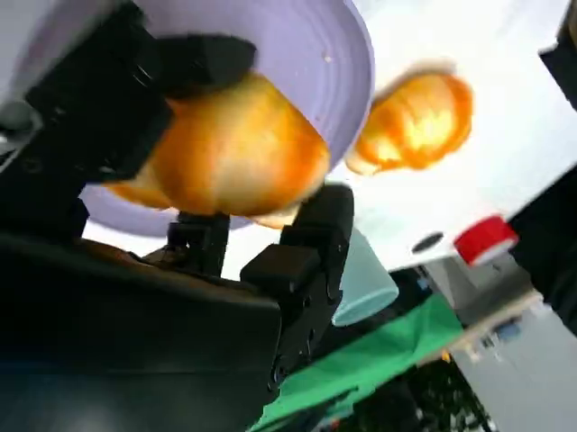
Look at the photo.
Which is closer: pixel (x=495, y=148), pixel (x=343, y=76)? pixel (x=343, y=76)
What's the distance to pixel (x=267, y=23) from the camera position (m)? 0.18
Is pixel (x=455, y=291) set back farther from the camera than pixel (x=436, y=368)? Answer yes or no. no
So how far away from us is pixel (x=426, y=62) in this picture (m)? 0.25
